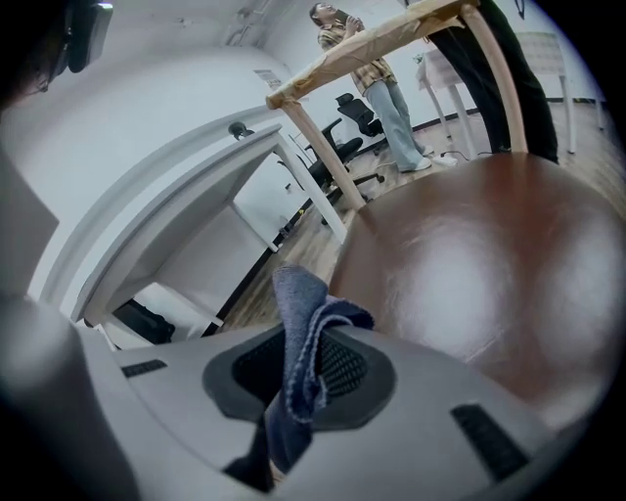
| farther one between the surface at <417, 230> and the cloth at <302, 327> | surface at <417, 230> |
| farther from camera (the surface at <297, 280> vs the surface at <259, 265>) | surface at <259, 265> |
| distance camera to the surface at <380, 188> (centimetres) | 114 |
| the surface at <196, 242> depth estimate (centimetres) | 110 |
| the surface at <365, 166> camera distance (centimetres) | 183 |
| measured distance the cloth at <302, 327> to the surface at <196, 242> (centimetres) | 140 |
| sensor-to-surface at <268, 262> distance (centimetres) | 149 |
